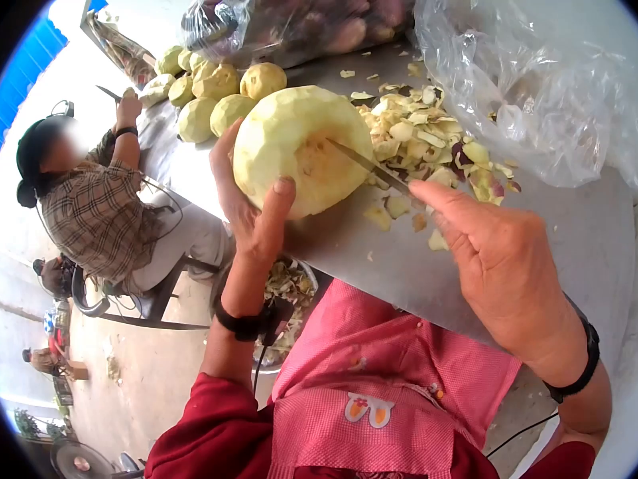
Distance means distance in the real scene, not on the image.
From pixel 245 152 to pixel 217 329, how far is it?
0.697 feet

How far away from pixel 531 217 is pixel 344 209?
20.3 centimetres

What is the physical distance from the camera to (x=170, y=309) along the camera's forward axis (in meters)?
1.355

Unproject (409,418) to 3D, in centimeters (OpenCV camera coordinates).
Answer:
(10.9, 22.6, 23.3)

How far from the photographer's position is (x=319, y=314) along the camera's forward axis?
435 mm

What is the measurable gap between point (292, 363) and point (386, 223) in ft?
1.065

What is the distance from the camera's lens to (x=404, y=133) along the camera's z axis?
0.246 m

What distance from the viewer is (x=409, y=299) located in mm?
220

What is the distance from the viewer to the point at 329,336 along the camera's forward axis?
41.2cm

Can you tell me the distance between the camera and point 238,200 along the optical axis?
8.30 inches

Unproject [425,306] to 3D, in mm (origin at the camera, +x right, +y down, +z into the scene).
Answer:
(101, 64, 213)

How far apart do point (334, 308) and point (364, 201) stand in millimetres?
233

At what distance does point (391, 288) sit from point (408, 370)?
241mm

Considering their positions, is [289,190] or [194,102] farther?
[194,102]

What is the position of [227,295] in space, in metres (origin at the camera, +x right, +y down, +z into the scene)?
(-0.106, 0.063, 0.265)

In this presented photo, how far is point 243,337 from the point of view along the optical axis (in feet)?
0.920

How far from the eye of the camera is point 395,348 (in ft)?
1.280

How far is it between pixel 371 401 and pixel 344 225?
0.742ft

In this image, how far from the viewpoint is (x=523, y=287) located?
0.304ft
